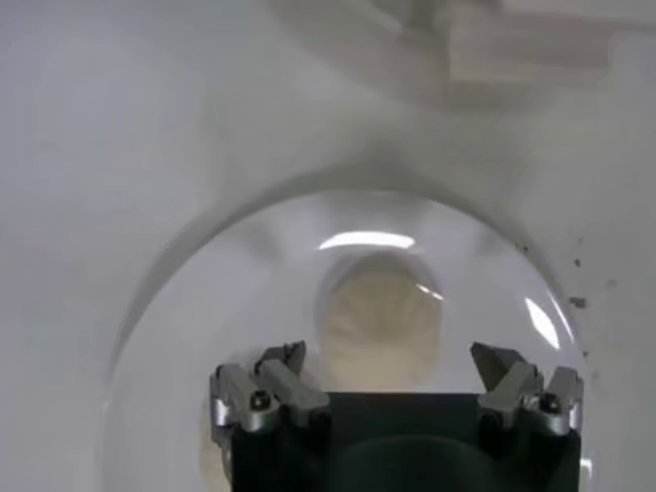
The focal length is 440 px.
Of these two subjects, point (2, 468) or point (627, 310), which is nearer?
point (2, 468)

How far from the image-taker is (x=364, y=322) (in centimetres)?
30.2

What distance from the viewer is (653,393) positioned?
0.316 meters

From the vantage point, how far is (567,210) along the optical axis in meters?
0.324

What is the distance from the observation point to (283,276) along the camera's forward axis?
0.965 ft

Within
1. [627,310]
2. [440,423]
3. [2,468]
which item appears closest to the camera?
[440,423]

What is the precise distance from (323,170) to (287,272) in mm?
77

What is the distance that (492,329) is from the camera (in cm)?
30.4

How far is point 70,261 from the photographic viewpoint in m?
0.300

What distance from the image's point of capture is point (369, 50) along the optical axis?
1.066 ft

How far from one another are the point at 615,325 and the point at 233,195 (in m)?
0.300

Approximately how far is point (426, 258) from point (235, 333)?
0.136m

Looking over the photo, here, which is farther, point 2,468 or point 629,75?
point 629,75

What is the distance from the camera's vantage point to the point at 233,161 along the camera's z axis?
31.2 centimetres

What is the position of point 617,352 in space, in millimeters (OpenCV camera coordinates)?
(222, 81, 317)

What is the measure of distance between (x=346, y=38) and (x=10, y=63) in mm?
223

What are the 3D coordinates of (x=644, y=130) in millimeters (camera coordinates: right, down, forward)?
(255, -93, 333)

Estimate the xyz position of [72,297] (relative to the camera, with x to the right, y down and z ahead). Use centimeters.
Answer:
(-16.2, 3.3, 29.8)

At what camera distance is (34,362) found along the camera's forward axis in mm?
293

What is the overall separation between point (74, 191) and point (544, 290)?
1.059 ft

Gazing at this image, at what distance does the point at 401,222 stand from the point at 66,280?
220 mm

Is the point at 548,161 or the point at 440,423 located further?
the point at 548,161

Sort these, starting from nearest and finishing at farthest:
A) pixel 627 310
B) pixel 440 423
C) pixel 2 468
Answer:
pixel 440 423, pixel 2 468, pixel 627 310
